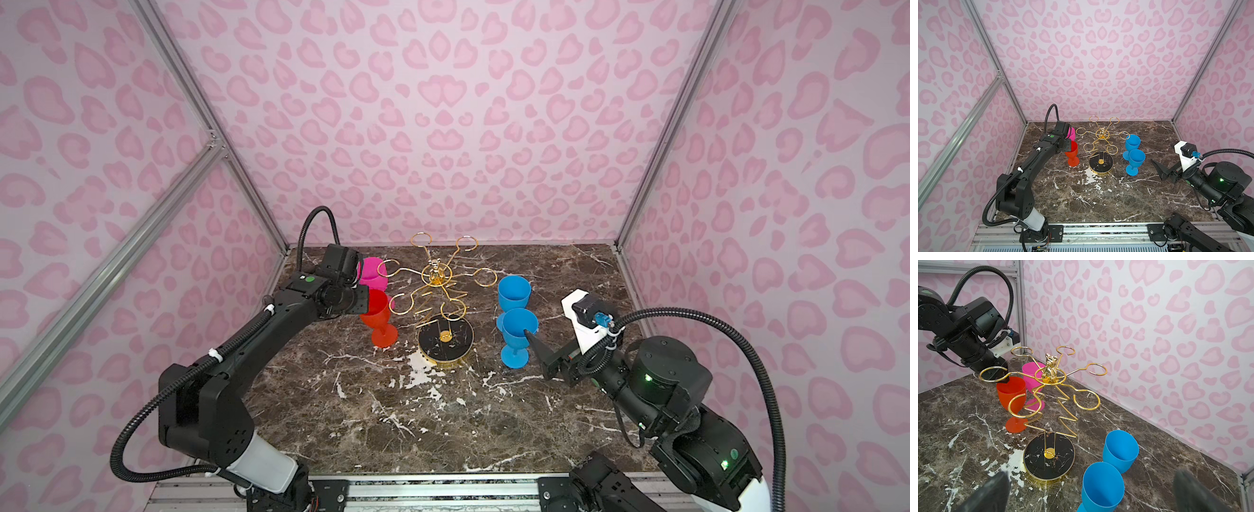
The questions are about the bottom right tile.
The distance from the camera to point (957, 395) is 27 in.
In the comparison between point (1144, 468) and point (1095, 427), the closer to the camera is point (1144, 468).
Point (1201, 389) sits 23 in from the camera.
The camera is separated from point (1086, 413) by 28 in.
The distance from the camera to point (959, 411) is 24 in.
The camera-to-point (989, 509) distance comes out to 3 in.
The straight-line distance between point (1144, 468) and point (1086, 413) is 11 in.
